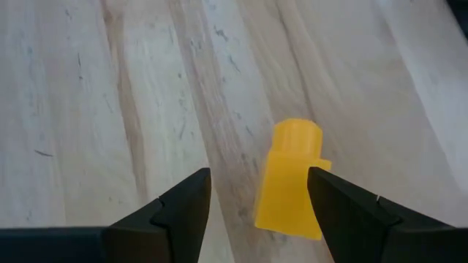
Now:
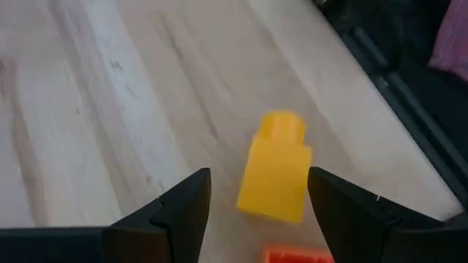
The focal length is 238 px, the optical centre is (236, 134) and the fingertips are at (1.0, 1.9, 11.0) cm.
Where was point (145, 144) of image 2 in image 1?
[243, 120]
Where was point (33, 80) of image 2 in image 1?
[138, 36]
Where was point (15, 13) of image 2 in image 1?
out of view
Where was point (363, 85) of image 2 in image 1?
out of view
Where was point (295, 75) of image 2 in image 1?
[408, 75]
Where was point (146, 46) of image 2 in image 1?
[253, 17]
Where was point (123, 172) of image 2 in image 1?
[219, 145]
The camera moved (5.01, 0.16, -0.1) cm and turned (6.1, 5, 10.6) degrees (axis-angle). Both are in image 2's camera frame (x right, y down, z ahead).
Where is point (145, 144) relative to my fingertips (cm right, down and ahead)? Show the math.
Match in image 1: (243, 120)
Lens distortion: small
With the camera's turn undone = (243, 120) rotated by (-6.1, -5, -10.6) degrees = (222, 146)
Shift in x = 222 - 145 = 77 px
Pixels from centre = 222 - 236 = -14 px
Depth = (focal length * move right - pixels from centre * move ahead) / shift = (238 * 5.01 - (-14) * (-0.1)) / 77 = (1192.38 - 1.4) / 77 = 1190.98 / 77 = 15.5 cm
Right of the camera = (x - centre x) * depth / focal length = (145 - 236) * 15.5 / 238 = -5.9 cm
Down from the camera = (y - centre y) * depth / focal length = (144 - 134) * 15.5 / 238 = 0.7 cm
From the fingertips = (right, down, depth) - fingertips = (-5.9, 0.7, 15.5) - (1.0, 1.9, 11.0) = (-6.9, -1.2, 4.5) cm
Would closing now pinch that exact spot? no
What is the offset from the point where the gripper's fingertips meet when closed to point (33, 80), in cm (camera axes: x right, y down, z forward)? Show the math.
Match in image 1: (138, 36)
Lens distortion: small
With the camera's turn undone = (138, 36) rotated by (-6.1, -5, -10.6) degrees = (102, 82)
Shift in x = 102 - 33 = 69 px
Pixels from centre = 102 - 236 = -134 px
Depth = (focal length * move right - pixels from centre * move ahead) / shift = (238 * 5.01 - (-134) * (-0.1)) / 69 = (1192.38 - 13.4) / 69 = 1178.98 / 69 = 17.1 cm
Right of the camera ~ -14.8 cm
Down from the camera ~ -3.9 cm
From the fingertips = (right, down, depth) - fingertips = (-14.8, -3.9, 17.1) - (1.0, 1.9, 11.0) = (-15.8, -5.8, 6.1) cm
Would closing now pinch that exact spot? no
